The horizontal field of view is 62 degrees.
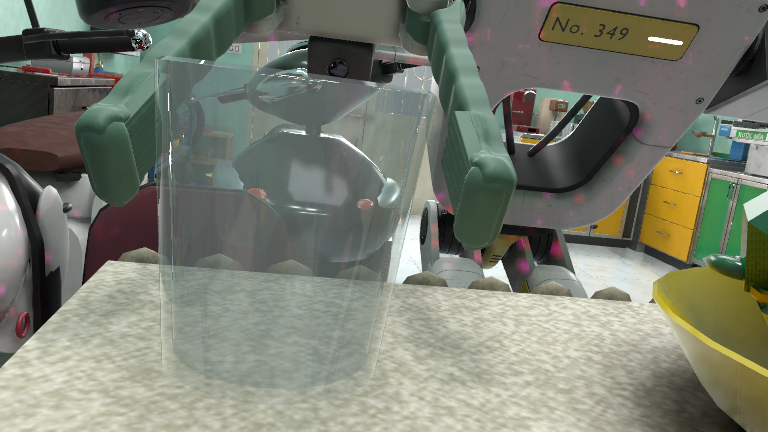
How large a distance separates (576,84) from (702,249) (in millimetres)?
4099

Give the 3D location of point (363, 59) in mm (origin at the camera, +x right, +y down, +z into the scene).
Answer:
(-10, -76, 312)

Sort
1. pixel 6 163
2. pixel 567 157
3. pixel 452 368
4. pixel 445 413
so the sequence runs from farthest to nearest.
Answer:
1. pixel 567 157
2. pixel 6 163
3. pixel 452 368
4. pixel 445 413

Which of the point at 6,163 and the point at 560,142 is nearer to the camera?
the point at 6,163

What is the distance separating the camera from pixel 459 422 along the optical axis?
0.17m

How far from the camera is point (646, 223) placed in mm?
5159

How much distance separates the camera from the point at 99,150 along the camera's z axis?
192mm

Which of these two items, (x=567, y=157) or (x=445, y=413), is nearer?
(x=445, y=413)

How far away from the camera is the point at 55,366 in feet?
0.57

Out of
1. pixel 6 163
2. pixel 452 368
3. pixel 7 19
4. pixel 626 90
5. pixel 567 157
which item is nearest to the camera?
pixel 452 368

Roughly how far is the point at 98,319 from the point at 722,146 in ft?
18.98

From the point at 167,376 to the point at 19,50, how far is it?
3.265ft

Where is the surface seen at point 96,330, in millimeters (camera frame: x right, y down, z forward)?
(-90, 36, 202)

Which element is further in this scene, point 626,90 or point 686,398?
point 626,90

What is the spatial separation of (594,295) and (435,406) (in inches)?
6.35

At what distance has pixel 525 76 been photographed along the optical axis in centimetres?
90.8

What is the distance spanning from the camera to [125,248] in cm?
104.9

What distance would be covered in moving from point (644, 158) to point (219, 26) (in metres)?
0.92

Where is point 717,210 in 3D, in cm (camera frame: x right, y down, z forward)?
(227.6, -3.8, 438.8)

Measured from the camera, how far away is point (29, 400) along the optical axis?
15.6 cm

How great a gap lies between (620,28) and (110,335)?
2.685ft

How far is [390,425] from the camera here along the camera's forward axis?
167 millimetres

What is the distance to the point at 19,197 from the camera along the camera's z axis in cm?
102.1
